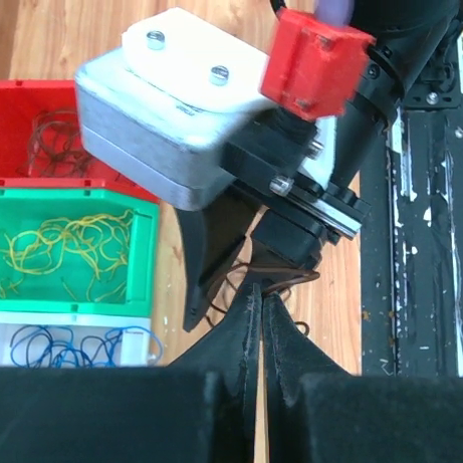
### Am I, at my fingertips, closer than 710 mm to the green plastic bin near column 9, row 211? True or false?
True

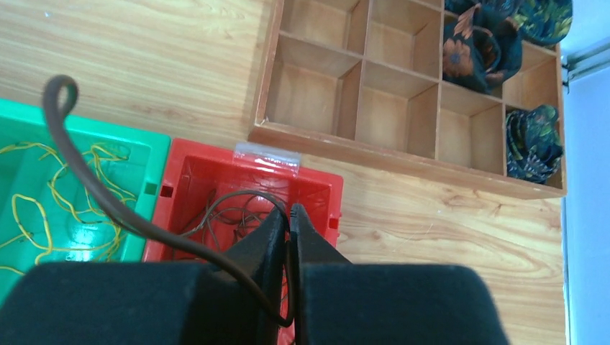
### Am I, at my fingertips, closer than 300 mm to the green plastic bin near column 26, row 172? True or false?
True

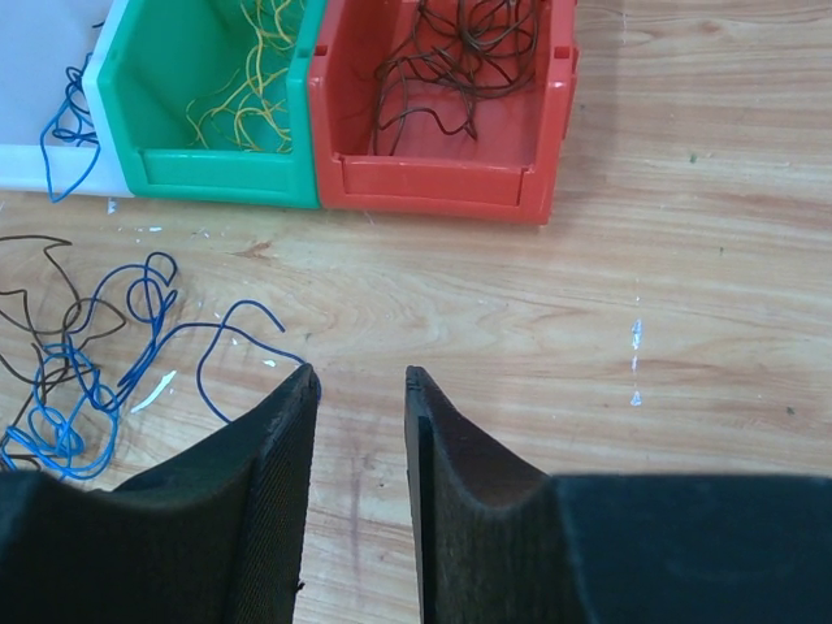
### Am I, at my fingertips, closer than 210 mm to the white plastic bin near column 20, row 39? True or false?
False

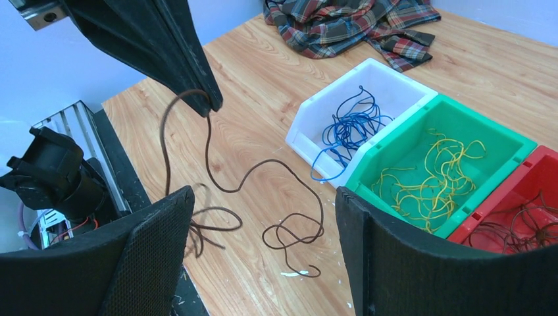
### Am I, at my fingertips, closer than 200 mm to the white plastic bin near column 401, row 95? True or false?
False

